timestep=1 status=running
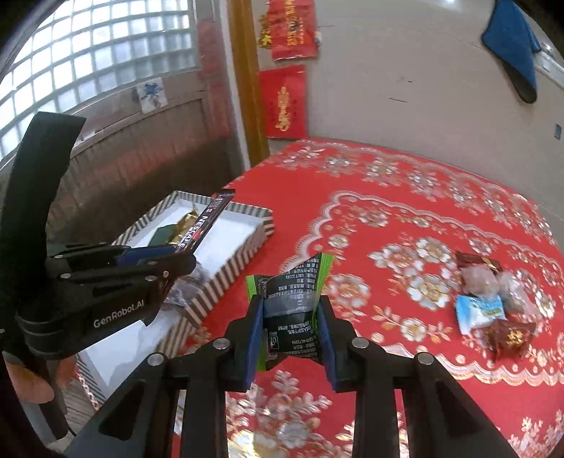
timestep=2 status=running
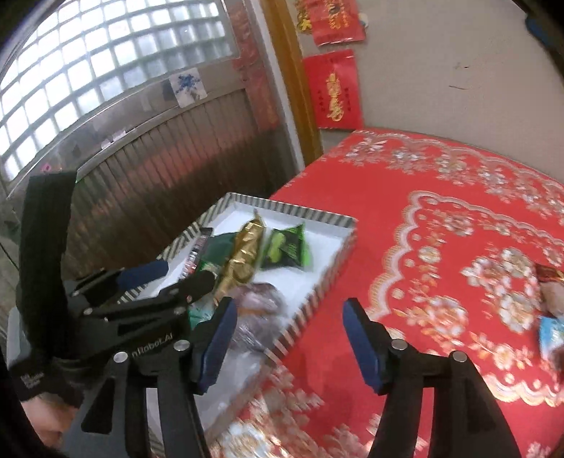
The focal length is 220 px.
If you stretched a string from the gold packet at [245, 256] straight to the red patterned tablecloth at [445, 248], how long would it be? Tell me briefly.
My estimate is 24.9 centimetres.
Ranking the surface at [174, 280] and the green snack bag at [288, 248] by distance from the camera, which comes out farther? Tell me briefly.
Farther: the surface at [174, 280]
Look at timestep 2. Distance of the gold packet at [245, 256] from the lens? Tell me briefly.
I'd estimate 25.7 centimetres.
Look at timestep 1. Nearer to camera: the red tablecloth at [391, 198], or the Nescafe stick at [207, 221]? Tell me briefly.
That would be the Nescafe stick.
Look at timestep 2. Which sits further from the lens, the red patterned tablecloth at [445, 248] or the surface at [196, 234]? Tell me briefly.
The surface at [196, 234] sits farther back.
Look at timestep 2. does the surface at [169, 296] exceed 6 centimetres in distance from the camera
Yes.
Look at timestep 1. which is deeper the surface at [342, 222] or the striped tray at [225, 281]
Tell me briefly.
the surface at [342, 222]
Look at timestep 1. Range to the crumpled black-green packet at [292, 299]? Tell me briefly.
About 10.3 centimetres from the camera.
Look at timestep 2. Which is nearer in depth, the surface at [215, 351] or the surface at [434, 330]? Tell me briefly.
The surface at [215, 351] is closest.
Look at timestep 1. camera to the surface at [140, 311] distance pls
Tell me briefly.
9.0 centimetres or so.
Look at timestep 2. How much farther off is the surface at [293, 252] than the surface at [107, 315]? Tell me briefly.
15.9 centimetres farther.
